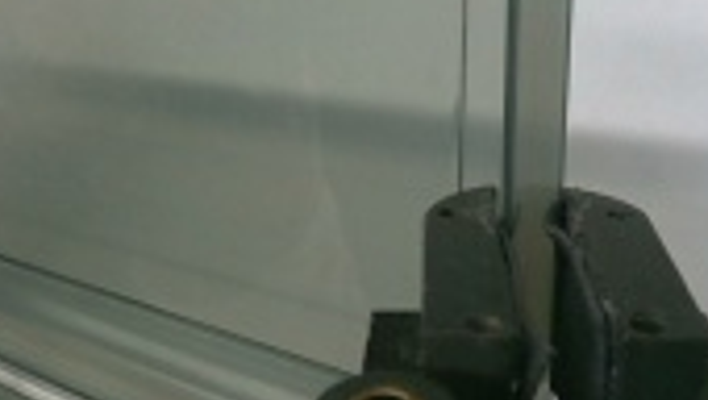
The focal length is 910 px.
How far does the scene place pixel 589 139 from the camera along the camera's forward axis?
0.543 feet

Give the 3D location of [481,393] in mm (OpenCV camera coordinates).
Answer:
(10, 15, 71)

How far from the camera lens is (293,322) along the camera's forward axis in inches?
5.86

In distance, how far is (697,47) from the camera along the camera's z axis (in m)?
0.162

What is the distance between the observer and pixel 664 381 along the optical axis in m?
0.070

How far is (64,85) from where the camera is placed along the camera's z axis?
0.568ft

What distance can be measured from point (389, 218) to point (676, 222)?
0.051 m

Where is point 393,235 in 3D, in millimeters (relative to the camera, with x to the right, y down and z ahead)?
(6, 5, 135)

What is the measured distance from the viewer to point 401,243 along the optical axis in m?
0.134

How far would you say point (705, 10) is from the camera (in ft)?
0.539

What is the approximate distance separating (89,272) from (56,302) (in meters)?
0.013

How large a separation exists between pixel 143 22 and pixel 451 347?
0.343 feet

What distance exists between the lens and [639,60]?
0.550ft

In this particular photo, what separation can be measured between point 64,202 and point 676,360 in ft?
0.452

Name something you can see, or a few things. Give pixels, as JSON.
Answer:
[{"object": "thin lid", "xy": [197, 89]}]
